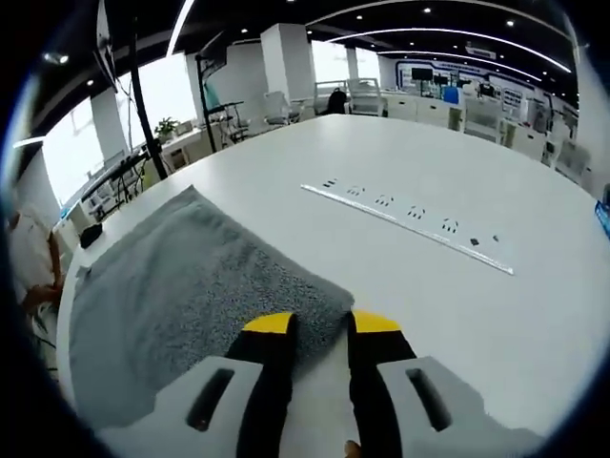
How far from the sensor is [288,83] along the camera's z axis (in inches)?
132.82

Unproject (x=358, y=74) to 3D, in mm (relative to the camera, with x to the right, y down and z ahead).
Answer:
(1274, -4351, 4663)

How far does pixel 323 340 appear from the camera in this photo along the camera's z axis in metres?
0.111

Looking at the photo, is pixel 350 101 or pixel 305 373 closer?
pixel 305 373

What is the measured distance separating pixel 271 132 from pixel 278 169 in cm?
40.3

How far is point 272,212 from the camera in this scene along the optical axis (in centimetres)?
23.9

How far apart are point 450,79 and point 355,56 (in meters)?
2.821

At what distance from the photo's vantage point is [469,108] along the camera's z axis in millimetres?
1452

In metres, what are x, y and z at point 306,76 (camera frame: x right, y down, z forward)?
(-0.197, -3.171, 3.541)

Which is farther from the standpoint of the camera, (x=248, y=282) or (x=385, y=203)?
(x=385, y=203)

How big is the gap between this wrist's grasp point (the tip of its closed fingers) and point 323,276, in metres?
0.032

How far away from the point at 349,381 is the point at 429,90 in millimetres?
5888

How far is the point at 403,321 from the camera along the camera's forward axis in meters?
0.115

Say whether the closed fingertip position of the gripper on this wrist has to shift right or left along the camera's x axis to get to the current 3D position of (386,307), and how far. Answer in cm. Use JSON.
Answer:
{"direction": "right", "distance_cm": 3.8}

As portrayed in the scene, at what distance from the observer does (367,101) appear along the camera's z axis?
2.220 metres

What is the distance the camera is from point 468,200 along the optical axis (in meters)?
0.208

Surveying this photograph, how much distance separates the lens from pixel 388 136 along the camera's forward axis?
17.88 inches

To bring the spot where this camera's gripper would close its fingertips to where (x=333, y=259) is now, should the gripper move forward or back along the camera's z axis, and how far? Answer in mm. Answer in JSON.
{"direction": "forward", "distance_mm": 42}

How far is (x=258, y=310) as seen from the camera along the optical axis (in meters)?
0.130

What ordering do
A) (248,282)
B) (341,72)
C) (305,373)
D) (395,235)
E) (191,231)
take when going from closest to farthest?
(305,373) → (248,282) → (395,235) → (191,231) → (341,72)

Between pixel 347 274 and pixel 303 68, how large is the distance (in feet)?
15.418

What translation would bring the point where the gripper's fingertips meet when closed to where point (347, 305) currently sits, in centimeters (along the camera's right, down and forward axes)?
(1.1, 0.1, 0.1)

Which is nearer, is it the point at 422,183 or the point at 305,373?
the point at 305,373

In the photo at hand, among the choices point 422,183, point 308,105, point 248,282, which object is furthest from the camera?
point 308,105

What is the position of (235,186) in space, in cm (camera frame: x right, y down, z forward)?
(-13.5, -6.2, 32.0)

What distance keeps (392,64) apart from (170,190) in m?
7.125

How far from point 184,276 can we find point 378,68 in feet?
23.005
